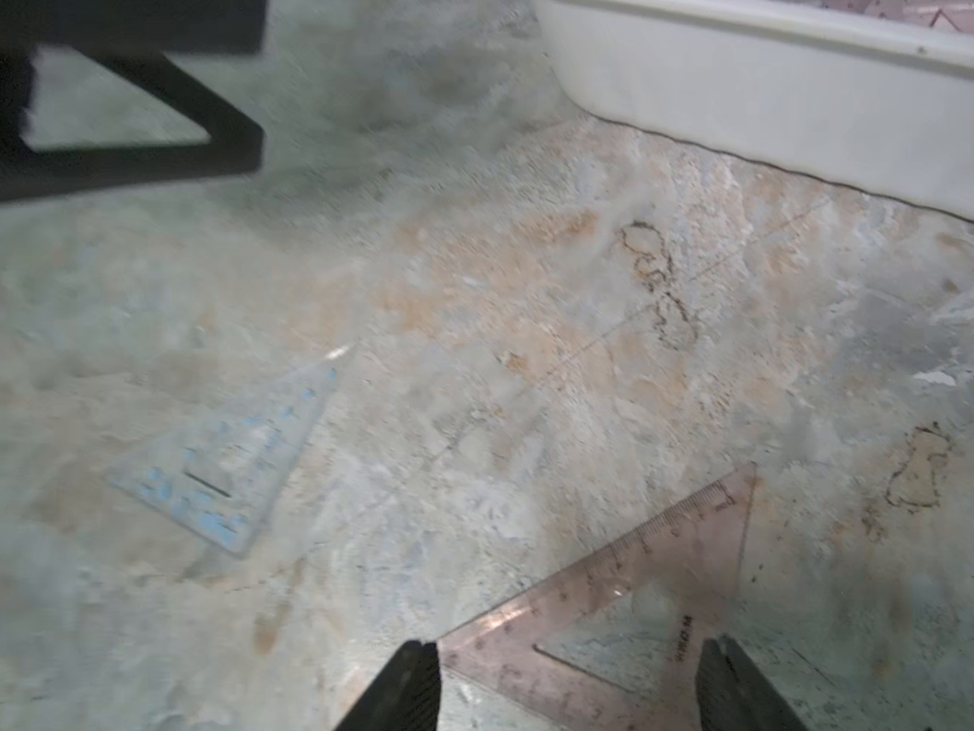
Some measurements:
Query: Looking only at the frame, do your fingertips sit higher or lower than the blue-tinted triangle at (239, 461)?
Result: In the frame, the fingertips appear lower than the blue-tinted triangle at (239, 461).
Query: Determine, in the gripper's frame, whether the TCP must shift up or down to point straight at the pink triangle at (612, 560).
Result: Go down.
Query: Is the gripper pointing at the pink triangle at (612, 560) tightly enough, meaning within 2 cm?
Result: No.
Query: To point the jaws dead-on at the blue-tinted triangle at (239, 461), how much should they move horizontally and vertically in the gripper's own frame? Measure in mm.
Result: You'd move 126 mm left and 23 mm down.
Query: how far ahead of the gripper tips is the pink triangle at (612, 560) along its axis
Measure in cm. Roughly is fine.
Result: Around 5 cm to go.
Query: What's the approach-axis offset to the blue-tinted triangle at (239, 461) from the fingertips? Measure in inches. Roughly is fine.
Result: It's 4 in.
